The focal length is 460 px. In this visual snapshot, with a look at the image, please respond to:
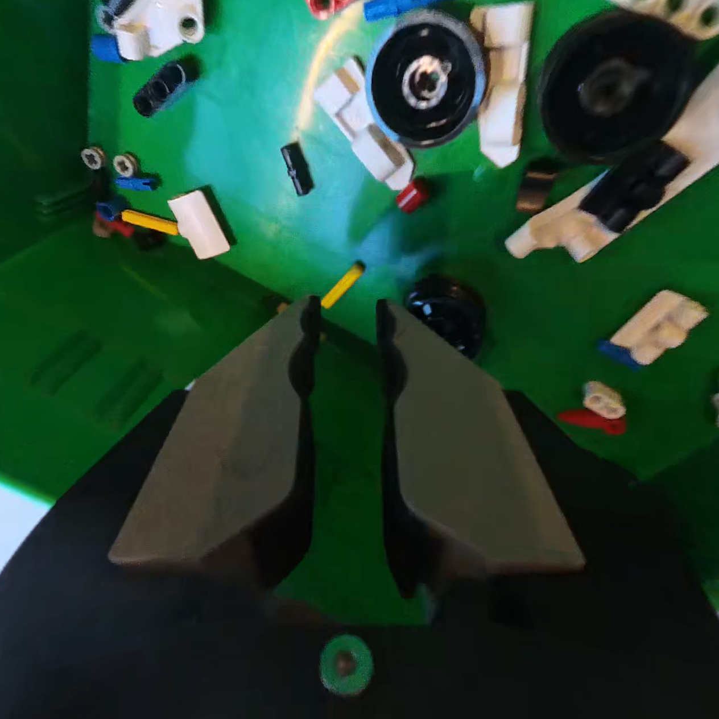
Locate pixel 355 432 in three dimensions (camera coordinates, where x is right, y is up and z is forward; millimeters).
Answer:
(-2, -27, 174)

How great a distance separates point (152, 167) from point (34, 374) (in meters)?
0.08

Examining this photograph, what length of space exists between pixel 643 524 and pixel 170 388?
0.450ft

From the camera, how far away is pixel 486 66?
0.11 meters

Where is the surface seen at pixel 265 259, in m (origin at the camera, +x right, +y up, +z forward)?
(-0.037, 0.039, 0.176)

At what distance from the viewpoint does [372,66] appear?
112 millimetres

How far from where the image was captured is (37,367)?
14.2 cm

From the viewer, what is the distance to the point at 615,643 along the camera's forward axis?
5.7cm

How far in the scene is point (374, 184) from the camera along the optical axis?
0.15 metres

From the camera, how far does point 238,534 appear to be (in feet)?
0.22

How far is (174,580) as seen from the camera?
62 millimetres

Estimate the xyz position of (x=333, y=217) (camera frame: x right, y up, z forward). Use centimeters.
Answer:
(-1.0, 5.0, 15.8)

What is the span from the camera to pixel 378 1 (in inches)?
4.41

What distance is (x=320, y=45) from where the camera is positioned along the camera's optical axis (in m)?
0.13
